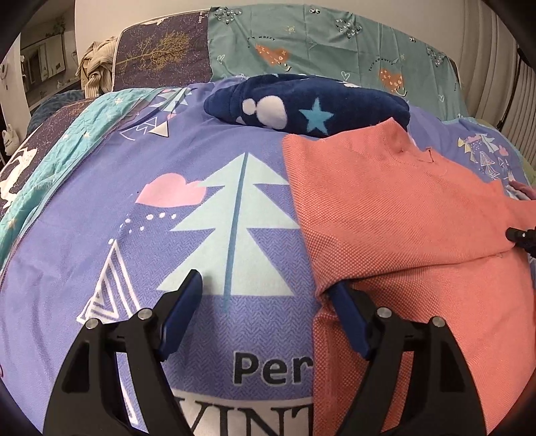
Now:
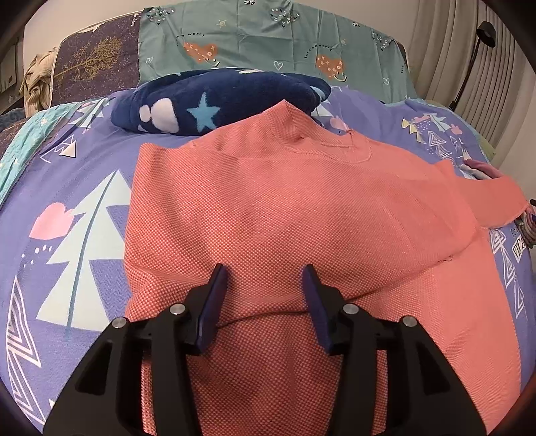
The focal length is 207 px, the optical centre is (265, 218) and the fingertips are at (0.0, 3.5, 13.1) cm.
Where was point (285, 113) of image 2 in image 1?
[393, 129]
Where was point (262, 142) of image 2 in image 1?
[379, 149]
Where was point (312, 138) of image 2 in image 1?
[409, 152]
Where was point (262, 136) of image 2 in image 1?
[378, 144]
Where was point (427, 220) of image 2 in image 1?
[488, 228]
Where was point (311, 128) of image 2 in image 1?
[407, 144]
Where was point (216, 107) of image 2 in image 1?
[330, 113]
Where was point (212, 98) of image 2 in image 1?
[326, 104]
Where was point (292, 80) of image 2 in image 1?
[394, 102]
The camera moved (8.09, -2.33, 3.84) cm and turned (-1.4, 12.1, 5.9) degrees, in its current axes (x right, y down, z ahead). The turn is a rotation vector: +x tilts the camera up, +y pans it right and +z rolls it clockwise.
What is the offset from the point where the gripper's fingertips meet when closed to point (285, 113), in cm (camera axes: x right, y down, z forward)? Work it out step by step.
Same point in image 1: (393, 129)
Lens distortion: too large to triangulate
Depth: about 19.4 cm
Right of the camera: about 2.1 cm
Down from the camera: about -10.9 cm
Offset = (right, down, depth) - fingertips = (2.1, -10.9, 19.4) - (0.0, 3.5, 13.1) = (2.1, -14.4, 6.3) cm
Would closing now pinch that exact spot? no
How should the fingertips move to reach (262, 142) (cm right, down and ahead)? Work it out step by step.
Same point in image 1: (379, 149)
Lens distortion: too large to triangulate
Depth: about 19.0 cm
Right of the camera: about -0.3 cm
Down from the camera: about -7.3 cm
Offset = (right, down, depth) - fingertips = (-0.3, -7.3, 19.0) - (0.0, 3.5, 13.1) = (-0.3, -10.8, 5.9) cm
Would closing now pinch that exact spot? no
